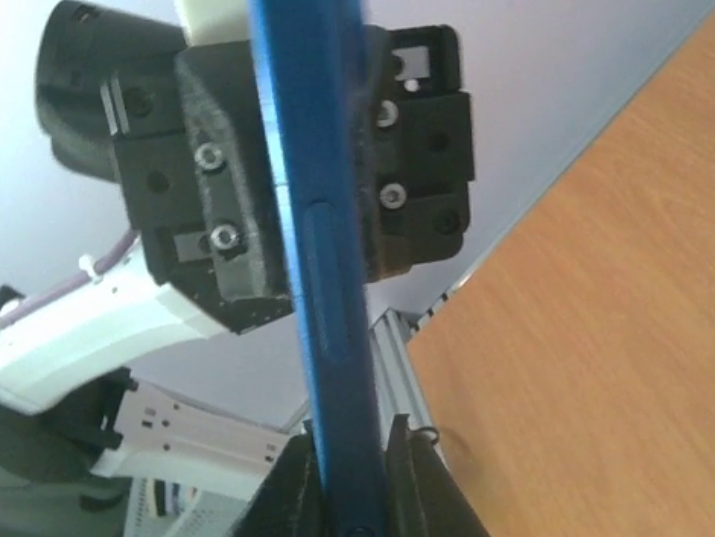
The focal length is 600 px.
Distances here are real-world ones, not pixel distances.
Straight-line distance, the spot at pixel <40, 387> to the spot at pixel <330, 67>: 0.39 meters.
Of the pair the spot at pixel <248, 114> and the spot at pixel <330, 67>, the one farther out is the spot at pixel <248, 114>.
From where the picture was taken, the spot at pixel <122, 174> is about 0.17 meters away.
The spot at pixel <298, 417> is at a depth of 0.92 meters.
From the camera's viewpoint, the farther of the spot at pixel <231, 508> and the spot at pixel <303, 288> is the spot at pixel <231, 508>.
